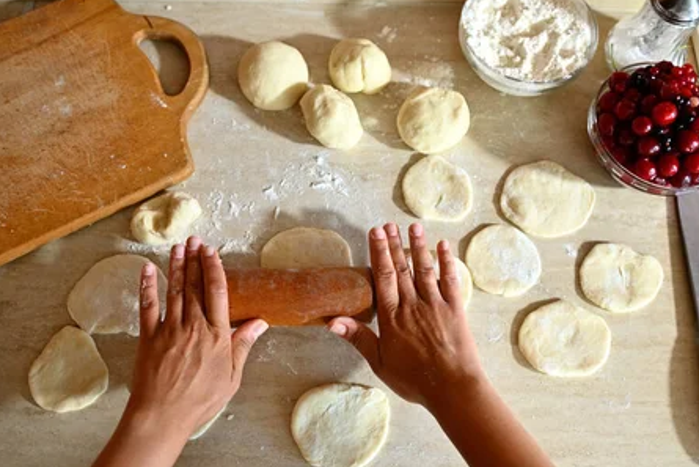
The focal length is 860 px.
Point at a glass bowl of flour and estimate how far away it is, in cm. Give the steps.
Position in the image: (526, 33)
Edges: (459, 24), (597, 44)
Size in pixels = √((597 − 459)² + (44 − 24)²) = 139 px
Real size ≈ 14.7 cm
Depth = focal length × real size / size in pixels = 860 × 14.7 / 139 = 90.9 cm
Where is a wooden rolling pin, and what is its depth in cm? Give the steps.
Position in the image: (300, 294)
Edges: (228, 296), (373, 294)
Size in pixels = √((373 − 228)² + (296 − 294)²) = 145 px
Real size ≈ 13.0 cm
Depth = focal length × real size / size in pixels = 860 × 13.0 / 145 = 77.1 cm
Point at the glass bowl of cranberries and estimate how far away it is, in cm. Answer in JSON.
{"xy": [662, 128], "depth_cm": 80.4}
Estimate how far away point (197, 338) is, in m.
0.757
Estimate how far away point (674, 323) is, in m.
0.837
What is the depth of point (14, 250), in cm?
82.0
